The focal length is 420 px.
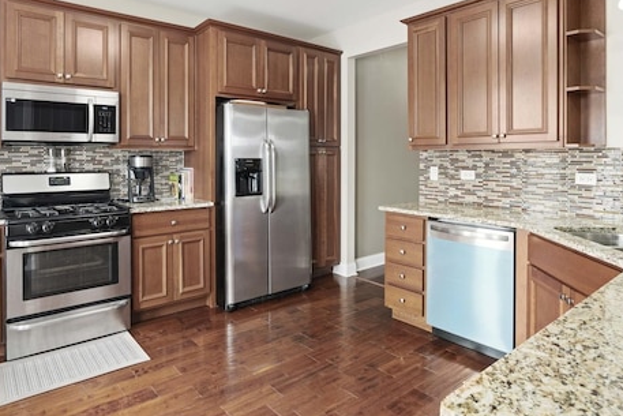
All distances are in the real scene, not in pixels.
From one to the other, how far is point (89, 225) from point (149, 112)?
3.44ft

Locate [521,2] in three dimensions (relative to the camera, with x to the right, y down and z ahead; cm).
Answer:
(136, -135, 269)

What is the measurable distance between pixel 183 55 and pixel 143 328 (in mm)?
2266

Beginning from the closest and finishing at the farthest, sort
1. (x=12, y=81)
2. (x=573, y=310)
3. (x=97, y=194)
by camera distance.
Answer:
(x=573, y=310)
(x=12, y=81)
(x=97, y=194)

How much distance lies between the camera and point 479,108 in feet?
9.78

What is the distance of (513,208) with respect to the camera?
10.4 feet

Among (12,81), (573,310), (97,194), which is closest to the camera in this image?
(573,310)

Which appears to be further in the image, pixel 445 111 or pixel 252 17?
pixel 252 17

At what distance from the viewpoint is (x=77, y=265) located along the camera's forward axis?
114 inches

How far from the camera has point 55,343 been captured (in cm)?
282

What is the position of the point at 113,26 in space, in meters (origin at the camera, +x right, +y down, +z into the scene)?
(-1.56, -1.43, 3.12)

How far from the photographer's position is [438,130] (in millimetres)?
3220

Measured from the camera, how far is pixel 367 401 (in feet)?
7.60

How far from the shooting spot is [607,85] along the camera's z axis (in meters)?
2.69

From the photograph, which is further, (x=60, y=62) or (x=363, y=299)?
(x=363, y=299)

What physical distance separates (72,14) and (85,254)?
1774mm

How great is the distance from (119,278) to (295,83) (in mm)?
2318

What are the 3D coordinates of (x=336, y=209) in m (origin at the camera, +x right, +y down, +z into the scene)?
(0.26, 0.00, 4.53)

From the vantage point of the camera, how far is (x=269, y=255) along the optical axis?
3.75 meters

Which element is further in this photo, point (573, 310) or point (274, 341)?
point (274, 341)

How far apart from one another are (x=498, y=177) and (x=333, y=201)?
1730 mm

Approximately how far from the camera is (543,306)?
2.38 metres

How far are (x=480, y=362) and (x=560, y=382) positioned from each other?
2242mm
